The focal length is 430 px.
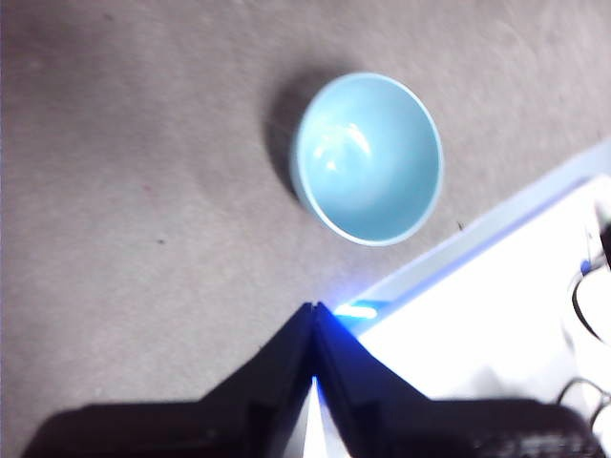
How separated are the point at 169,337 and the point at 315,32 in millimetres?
254

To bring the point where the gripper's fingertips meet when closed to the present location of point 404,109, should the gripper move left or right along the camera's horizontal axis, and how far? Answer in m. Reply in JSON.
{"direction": "right", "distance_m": 0.068}

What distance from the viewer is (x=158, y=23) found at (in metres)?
0.29

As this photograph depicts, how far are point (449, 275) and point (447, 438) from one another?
0.37 meters

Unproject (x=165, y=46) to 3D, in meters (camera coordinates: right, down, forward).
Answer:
(-0.099, -0.124, 0.293)

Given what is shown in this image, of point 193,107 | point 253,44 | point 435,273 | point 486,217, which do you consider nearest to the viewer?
point 193,107

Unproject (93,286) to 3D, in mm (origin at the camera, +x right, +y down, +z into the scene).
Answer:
(-136, 36, 271)

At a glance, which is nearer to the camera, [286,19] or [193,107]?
[193,107]

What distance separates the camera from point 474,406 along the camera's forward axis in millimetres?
56

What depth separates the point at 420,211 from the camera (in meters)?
0.32

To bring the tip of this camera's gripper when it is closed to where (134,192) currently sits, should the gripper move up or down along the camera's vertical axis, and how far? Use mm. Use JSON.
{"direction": "up", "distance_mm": 54}

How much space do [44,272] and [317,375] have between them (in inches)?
8.58

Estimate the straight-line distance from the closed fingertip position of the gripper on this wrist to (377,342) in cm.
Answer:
25.4

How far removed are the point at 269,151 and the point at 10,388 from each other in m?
0.22

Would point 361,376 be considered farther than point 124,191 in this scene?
No

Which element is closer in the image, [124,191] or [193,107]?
[124,191]

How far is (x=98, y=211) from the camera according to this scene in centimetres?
27.3

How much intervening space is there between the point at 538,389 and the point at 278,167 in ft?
1.15

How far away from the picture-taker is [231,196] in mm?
311

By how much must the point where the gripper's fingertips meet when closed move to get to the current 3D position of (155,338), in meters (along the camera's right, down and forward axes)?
(-0.104, 0.042, 0.162)

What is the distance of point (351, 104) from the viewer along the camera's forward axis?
32.6 centimetres

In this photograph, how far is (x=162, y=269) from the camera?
289 mm

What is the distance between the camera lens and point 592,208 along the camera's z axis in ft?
1.62

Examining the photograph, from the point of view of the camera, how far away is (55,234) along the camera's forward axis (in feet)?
0.86

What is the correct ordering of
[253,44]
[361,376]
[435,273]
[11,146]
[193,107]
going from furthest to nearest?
[435,273]
[253,44]
[193,107]
[11,146]
[361,376]

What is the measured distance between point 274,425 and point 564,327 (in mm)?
486

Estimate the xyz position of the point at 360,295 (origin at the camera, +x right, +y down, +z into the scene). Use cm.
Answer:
(4.0, 5.5, 35.9)
